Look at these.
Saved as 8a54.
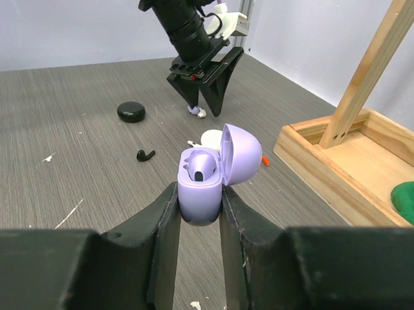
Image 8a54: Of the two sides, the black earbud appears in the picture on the left.
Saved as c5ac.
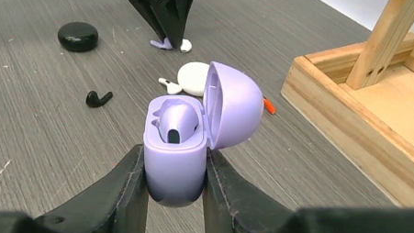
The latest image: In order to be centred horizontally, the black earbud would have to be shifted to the right.
